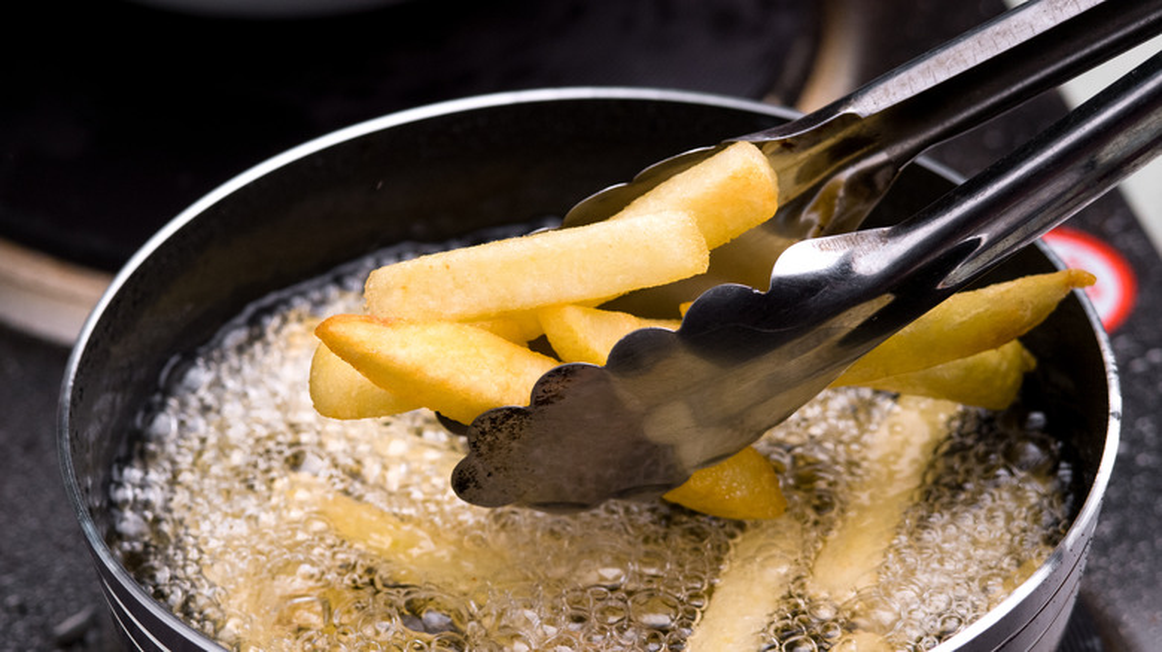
[request] What's the distance to the spot at (1064, 140) from the camera position in cm? Return JSON.
[reply] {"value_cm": 33.8}
[request] Which sits closer to the camera, the spot at (931, 444) or the golden french fry @ (540, 268), in this frame? Return JSON.
[reply] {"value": "golden french fry @ (540, 268)"}
[request] I'm trying to tell which is farther from the camera, the spot at (815, 262) or the spot at (215, 347). Return JSON.
[reply] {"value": "spot at (215, 347)"}
[request] Please compute the straight-line distance between the golden french fry @ (540, 268) and the spot at (215, 347). Report lengths in cm. Return JSON.
[reply] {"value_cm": 13.4}
[request] How far is the spot at (1064, 140) away from the spot at (815, 262) in cm? Return JSON.
[reply] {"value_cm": 5.0}
